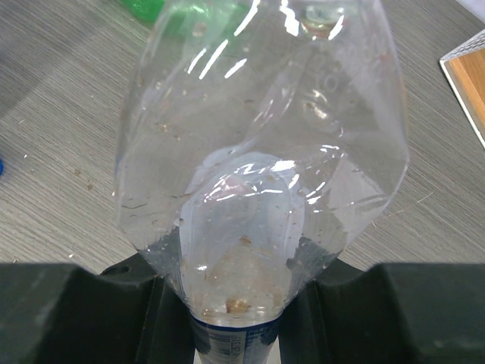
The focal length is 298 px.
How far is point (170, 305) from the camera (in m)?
0.077
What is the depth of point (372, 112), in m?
0.341
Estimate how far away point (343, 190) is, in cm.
29.0
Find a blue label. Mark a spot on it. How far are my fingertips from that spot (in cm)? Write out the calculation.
Where the fingertips would meet: pixel (237, 217), depth ≈ 14.9 cm
Blue label: pixel (237, 343), depth ≈ 7.4 cm
Ahead = object depth − fingertip depth = 7.4 − 14.9 = -7.5 cm
Right of the fingertips ≈ 0.1 cm
Down from the fingertips ≈ 2.3 cm
Straight-line distance = √(ahead² + right² + down²) = √((-7.5)² + 0.1² + 2.3²) = 7.8 cm
